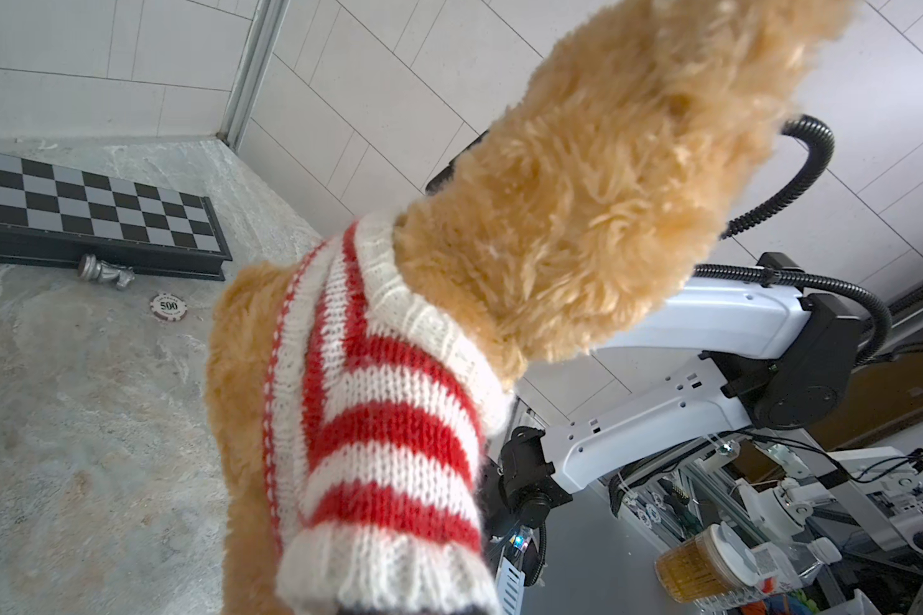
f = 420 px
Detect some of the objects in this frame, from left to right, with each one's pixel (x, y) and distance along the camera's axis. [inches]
- silver chess piece: [90, 268], 18.1 in
- clear plastic jar: [716, 561], 26.9 in
- clear plastic bottle: [782, 567], 26.9 in

